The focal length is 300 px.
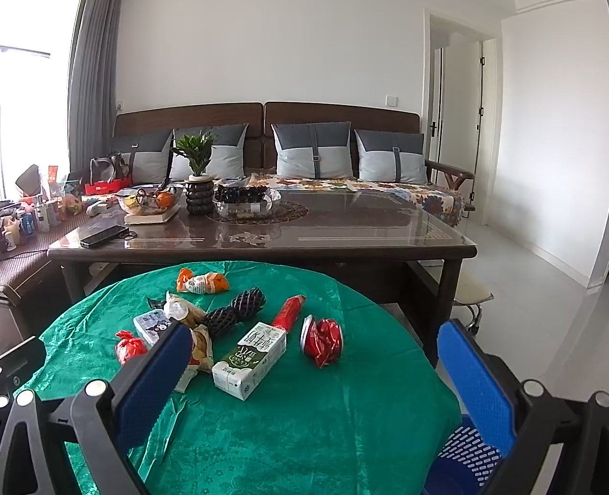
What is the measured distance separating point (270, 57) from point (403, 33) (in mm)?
1173

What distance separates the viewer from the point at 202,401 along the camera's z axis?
0.324 meters

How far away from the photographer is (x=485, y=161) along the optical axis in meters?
2.572

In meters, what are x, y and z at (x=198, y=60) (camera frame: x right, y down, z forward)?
(-0.871, -1.501, 1.946)

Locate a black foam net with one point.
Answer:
[235,309]

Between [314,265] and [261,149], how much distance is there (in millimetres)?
1663

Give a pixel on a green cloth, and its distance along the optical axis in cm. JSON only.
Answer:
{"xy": [290, 446], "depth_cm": 27.5}

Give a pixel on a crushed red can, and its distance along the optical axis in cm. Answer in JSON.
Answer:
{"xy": [323, 341], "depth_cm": 39.1}

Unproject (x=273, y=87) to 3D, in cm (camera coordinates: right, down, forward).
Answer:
(-25.3, -125.8, 209.9)

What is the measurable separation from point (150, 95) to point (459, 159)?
3.201 m

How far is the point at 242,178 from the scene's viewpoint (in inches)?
79.88

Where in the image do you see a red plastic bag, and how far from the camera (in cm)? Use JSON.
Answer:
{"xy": [129, 347], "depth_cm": 35.6}

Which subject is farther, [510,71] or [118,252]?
[510,71]

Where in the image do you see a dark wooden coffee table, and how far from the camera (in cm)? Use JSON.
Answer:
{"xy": [261, 239], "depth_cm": 78.8}

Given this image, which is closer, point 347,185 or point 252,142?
point 347,185

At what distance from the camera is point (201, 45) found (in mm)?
1893

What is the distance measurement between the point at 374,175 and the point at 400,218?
1.176 metres

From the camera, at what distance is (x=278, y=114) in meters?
2.118

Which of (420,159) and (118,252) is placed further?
(420,159)

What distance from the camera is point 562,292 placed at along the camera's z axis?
1416 millimetres

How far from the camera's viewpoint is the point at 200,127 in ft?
6.762

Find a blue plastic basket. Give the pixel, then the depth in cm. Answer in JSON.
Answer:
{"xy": [454, 480], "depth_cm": 24.6}

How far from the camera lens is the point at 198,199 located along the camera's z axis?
969 mm
